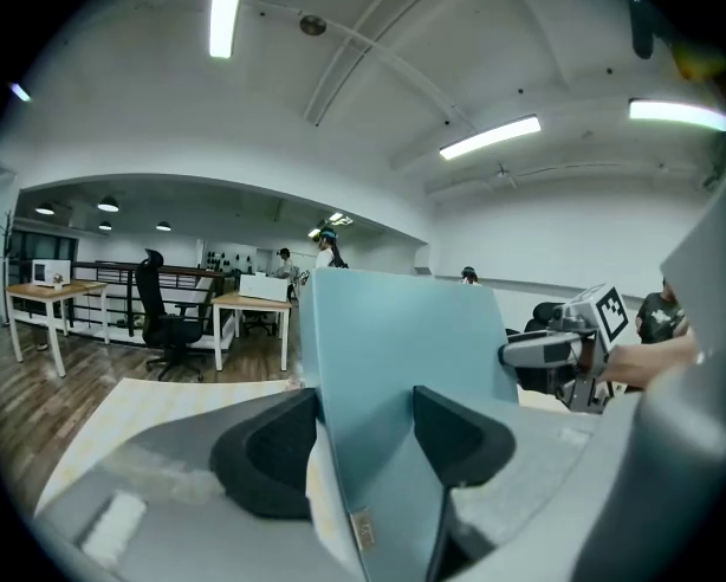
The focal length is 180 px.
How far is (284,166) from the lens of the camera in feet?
6.595

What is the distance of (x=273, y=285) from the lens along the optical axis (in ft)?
6.113

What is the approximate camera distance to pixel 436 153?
215.5cm

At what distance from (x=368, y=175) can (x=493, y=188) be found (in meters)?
2.176

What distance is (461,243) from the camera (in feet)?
9.872

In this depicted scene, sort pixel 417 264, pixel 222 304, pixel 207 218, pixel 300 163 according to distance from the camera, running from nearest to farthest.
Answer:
1. pixel 222 304
2. pixel 300 163
3. pixel 417 264
4. pixel 207 218

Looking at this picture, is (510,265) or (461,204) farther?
(461,204)

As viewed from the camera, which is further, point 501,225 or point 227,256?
point 227,256

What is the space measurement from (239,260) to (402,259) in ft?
17.808

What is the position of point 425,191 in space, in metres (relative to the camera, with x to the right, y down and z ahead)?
(1.260, -2.054, 3.300)

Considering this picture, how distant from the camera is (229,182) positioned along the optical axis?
1749mm

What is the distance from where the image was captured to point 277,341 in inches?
102.46

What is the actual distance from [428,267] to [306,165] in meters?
2.779

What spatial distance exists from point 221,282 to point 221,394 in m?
2.179

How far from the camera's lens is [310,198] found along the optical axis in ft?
7.381

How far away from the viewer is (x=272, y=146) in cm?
187.8

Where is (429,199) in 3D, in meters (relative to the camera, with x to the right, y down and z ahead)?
(1.381, -1.919, 3.385)

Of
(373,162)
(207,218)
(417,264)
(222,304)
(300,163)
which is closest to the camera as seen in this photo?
(222,304)

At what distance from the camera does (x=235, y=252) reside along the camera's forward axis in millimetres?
5394

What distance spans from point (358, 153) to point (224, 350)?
3.468 m

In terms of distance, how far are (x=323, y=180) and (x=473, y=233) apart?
2.627 meters

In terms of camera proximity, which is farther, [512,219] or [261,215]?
[261,215]

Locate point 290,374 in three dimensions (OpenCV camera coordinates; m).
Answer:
(-0.794, 0.903, 1.749)
